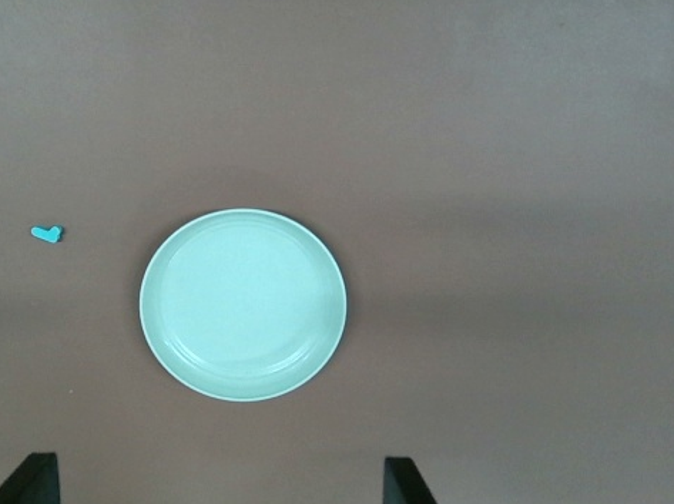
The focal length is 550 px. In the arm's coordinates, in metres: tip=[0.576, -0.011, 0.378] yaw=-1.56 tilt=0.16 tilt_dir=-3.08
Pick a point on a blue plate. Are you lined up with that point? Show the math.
Blue plate: at (241, 298)
Where the gripper would land: (243, 225)
Error right in the image: about -0.004 m
Error up in the image: about -0.074 m
Image right, in the arm's axes = (cos(yaw), sin(yaw)) = (cos(-1.56), sin(-1.56)) = (0.011, -1.000)
Image up, in the arm's axes = (-sin(yaw), cos(yaw)) = (1.000, 0.011)
Move = error right * image right + error up * image up = -0.004 * (0.011, -1.000) + (-0.074) * (1.000, 0.011) = (-0.074, 0.003) m
New position = tip + move = (0.576, -0.011) + (-0.074, 0.003) = (0.502, -0.008) m
Distance to move = sqrt((-0.074)^2 + 0.003^2) = 0.074 m
Lined up (within 0.02 m)? 0.074 >= 0.02, so no
